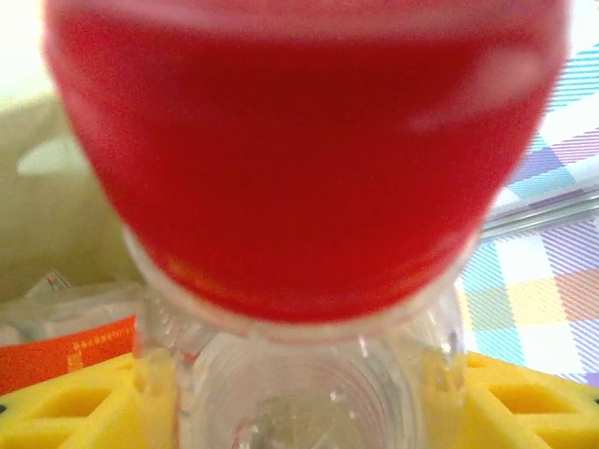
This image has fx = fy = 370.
<question>Distance, pixel (x=496, y=296) to pixel (x=62, y=403) in mm? Reply in plain English.</question>
<answer>approx 857 mm</answer>
<question>What's the distance between pixel (x=577, y=59) and pixel (x=16, y=115) in mm? Reply in plain English.</question>
<answer>It comes to 465 mm.</answer>
<question>Which one's further back, pixel (x=496, y=296) or pixel (x=557, y=402)? Reply in plain English.</question>
<answer>The farther one is pixel (x=496, y=296).</answer>
